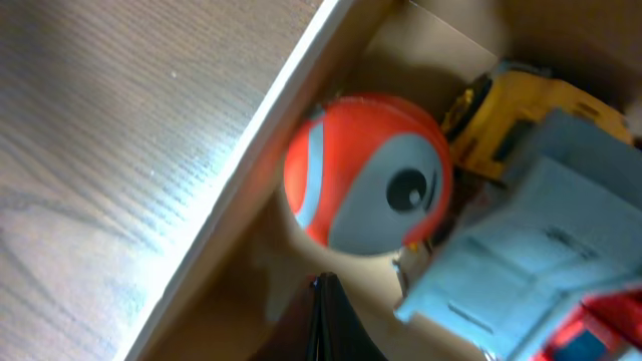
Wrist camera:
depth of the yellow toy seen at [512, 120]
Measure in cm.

11.0 cm

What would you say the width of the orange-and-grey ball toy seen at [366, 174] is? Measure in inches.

2.1 in

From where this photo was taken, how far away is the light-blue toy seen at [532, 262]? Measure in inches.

3.8 in

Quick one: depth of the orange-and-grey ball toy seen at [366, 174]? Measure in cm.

9.5 cm

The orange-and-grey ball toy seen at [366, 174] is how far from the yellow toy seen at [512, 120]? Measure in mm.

57 mm

